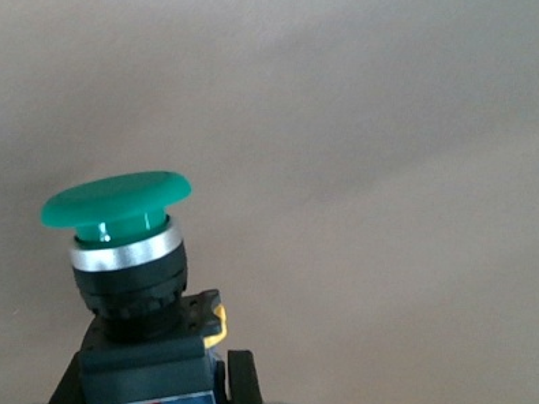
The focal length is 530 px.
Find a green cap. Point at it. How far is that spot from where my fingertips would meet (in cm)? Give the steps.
Where the fingertips would meet: pixel (162, 377), depth ≈ 16.4 cm
Green cap: pixel (113, 210), depth ≈ 12.9 cm
Forward = object depth - fingertip depth = 12.9 - 16.4 = -3.5 cm
Right of the fingertips ≈ -1.0 cm
Down from the fingertips ≈ -5.3 cm
Straight-line distance = √(forward² + right² + down²) = √((-3.5)² + (-1.0)² + (-5.3)²) = 6.4 cm
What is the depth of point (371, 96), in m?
0.249
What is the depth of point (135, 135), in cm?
24.8
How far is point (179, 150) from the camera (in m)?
0.252
